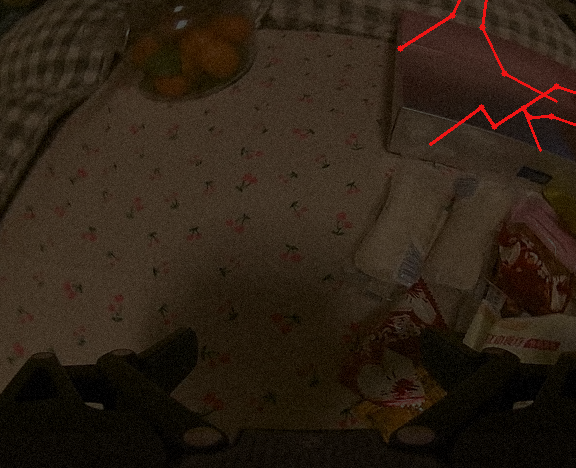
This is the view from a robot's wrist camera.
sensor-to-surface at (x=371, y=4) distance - 0.350 meters
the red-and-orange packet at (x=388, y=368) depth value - 0.168 meters
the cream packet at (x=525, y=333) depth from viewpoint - 0.170 meters
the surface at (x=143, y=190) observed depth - 0.267 meters
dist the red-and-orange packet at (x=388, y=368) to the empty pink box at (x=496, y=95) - 0.326 meters
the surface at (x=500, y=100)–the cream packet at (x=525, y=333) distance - 0.273 meters
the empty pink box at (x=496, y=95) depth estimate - 0.329 meters
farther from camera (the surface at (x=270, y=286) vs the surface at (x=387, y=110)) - the surface at (x=387, y=110)
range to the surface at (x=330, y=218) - 0.251 meters
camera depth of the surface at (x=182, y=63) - 0.297 meters
